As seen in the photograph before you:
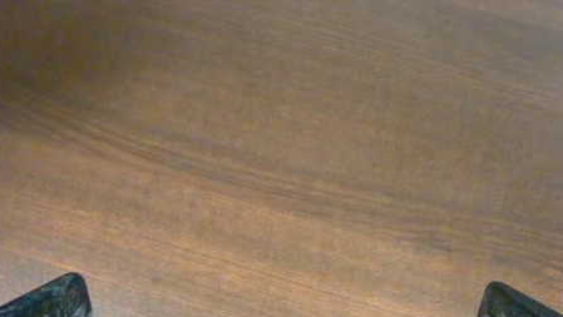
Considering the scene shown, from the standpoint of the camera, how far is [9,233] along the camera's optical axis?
0.355 metres

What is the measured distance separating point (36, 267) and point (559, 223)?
1.516 ft

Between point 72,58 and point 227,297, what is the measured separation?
0.287 m

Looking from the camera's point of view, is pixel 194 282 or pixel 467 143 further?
pixel 467 143

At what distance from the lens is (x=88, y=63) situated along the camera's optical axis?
41.7 cm

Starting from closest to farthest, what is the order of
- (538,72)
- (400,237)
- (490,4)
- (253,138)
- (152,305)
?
(152,305) < (400,237) < (253,138) < (538,72) < (490,4)

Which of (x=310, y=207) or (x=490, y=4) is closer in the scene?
(x=310, y=207)

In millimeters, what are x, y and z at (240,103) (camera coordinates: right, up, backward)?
(-40, 54, -403)

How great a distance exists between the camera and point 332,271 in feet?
1.139

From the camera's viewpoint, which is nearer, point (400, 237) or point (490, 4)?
point (400, 237)

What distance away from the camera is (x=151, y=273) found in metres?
0.345

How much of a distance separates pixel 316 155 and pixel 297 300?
0.130m

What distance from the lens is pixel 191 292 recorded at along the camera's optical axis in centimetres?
34.0

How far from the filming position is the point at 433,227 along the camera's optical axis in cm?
36.1

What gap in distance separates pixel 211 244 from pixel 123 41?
234 millimetres

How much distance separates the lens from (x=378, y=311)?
0.336 metres

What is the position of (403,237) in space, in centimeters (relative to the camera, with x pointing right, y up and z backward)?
(10.8, -7.0, -35.8)

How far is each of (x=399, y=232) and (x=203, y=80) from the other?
238 millimetres

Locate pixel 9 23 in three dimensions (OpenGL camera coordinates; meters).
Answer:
(-0.287, 0.143, -0.433)

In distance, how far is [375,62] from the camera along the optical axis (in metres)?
0.423

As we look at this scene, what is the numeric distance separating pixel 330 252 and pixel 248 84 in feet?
0.599

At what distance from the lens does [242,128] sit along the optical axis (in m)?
0.394

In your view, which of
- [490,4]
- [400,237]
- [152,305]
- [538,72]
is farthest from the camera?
[490,4]
